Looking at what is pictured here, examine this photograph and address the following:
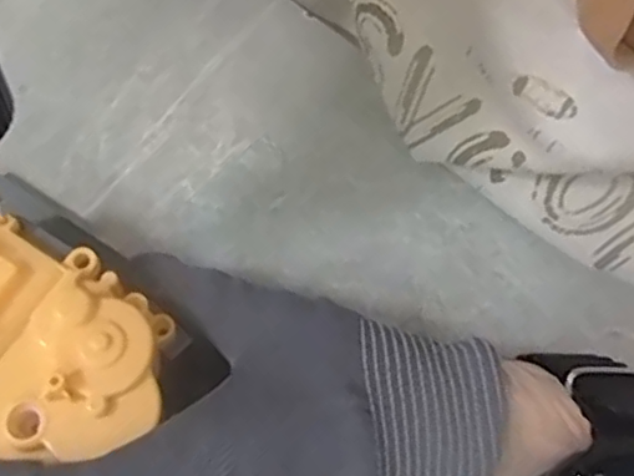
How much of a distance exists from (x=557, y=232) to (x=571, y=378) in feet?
0.26

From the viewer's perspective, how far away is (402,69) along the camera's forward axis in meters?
0.27

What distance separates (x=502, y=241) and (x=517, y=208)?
1.6 cm

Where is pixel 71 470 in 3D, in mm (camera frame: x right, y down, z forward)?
(-61, 58, 175)

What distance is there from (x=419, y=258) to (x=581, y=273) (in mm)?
60

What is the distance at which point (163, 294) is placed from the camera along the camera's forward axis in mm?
225

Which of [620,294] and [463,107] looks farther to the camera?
[620,294]

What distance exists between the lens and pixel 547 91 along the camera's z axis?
225 millimetres

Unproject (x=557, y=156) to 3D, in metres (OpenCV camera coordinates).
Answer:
(0.072, -0.025, 0.231)

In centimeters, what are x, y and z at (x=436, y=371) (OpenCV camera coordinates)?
(3.4, 3.8, 21.5)

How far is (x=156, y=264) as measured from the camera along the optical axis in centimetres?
23.4

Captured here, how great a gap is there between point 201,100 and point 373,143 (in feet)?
0.25

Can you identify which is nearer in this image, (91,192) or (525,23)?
(525,23)

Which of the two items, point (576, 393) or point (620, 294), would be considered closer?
point (576, 393)

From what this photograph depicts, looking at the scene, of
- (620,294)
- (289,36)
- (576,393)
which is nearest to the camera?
(576,393)

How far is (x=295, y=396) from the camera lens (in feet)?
0.65

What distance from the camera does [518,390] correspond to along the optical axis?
0.21 meters

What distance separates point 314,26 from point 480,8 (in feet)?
0.39

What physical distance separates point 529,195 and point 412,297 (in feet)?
0.19

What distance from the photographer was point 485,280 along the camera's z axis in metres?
0.29

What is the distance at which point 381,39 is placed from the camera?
0.888 ft

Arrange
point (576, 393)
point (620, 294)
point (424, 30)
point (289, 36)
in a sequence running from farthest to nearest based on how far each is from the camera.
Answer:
point (289, 36) > point (620, 294) > point (424, 30) > point (576, 393)

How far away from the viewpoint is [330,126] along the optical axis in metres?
0.31
